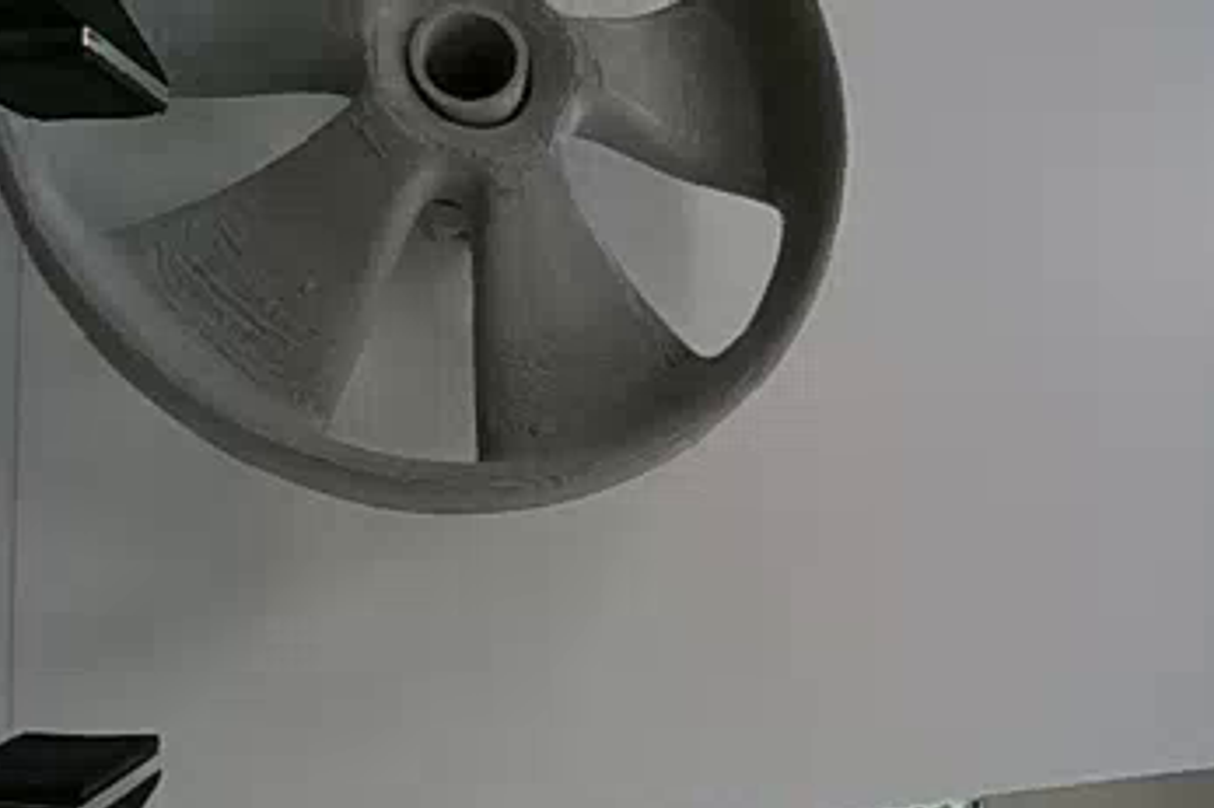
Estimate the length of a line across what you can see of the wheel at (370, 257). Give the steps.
Physical span ≈ 24.9 cm
Edges: (36, 257), (823, 257)
Span in the image = 823 - 36 = 787 px
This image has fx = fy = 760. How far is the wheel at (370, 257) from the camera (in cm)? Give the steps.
Depth = focal length * physical span / span in the image = 760 * 24.9 / 787 = 24.0 cm
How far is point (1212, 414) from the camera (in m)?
0.383
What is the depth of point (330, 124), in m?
0.242
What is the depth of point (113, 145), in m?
0.342
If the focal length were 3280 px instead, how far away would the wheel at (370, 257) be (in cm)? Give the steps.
Depth = focal length * physical span / span in the image = 3280 * 24.9 / 787 = 103.8 cm
